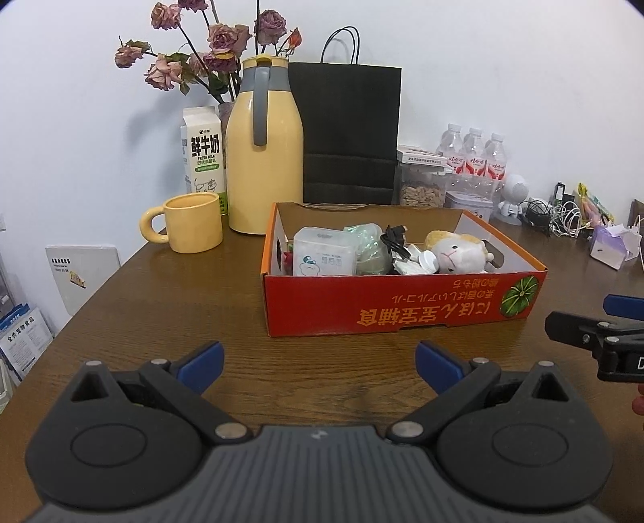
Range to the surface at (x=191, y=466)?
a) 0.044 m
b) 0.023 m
a
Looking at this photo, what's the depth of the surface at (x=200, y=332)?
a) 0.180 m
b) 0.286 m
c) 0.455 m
b
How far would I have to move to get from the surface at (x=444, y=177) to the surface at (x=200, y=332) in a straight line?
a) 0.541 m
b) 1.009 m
a
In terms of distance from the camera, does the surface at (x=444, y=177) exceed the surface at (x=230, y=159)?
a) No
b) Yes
b
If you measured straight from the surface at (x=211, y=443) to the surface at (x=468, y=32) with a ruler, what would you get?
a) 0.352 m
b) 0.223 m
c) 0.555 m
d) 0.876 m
d
